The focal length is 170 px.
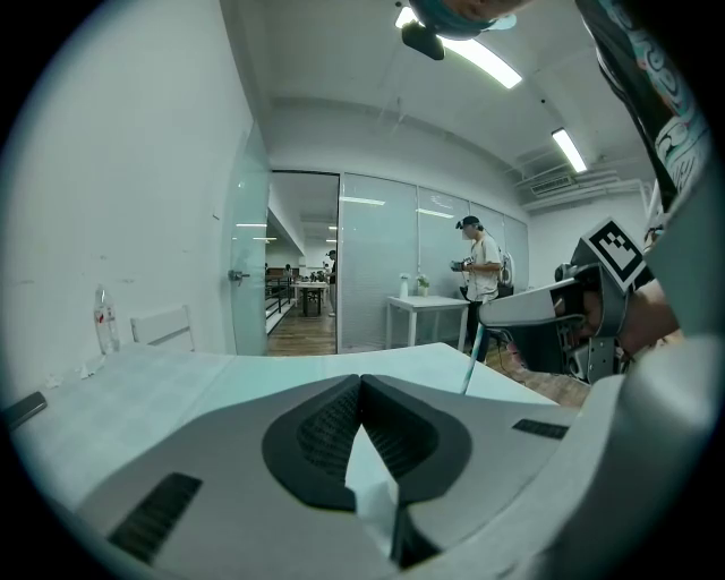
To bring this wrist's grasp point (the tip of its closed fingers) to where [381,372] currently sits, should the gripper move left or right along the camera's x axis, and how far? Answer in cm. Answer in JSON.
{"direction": "right", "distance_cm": 4.1}

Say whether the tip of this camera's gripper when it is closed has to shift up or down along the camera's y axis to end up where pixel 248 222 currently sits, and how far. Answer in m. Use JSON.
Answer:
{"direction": "up", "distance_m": 0.646}

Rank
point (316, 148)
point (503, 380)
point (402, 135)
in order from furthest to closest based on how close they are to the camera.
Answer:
point (402, 135)
point (316, 148)
point (503, 380)

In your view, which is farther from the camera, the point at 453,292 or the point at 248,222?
the point at 453,292

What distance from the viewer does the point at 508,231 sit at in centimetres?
280.6

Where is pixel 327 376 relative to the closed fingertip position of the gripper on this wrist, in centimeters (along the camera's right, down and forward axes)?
(-9.4, 16.2, 28.2)

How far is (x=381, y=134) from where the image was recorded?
6.544ft

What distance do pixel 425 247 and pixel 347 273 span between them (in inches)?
45.86

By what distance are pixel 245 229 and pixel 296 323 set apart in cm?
247.6

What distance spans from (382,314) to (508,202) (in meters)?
3.69

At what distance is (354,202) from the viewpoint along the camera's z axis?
200.2cm

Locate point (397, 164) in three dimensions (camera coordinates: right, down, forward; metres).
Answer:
(0.489, -1.789, 2.101)

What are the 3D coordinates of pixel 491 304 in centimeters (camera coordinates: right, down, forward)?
(13.1, 1.5, 15.1)

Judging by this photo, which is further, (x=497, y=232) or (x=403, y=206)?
(x=497, y=232)

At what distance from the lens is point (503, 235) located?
2.76 m

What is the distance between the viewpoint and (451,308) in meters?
1.67

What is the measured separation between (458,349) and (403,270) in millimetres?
1219

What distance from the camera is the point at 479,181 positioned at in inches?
99.74

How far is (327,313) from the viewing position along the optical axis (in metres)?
4.20

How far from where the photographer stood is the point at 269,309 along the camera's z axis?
3.52m

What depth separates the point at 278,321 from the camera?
3.24 m

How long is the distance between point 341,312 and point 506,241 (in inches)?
137.84

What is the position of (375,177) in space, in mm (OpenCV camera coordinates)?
(169, -1501, 2034)

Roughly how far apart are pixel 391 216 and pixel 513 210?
10.419ft

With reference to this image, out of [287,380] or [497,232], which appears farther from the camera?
[497,232]

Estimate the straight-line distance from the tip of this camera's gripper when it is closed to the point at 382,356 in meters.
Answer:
0.44

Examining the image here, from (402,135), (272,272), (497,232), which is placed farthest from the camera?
(272,272)
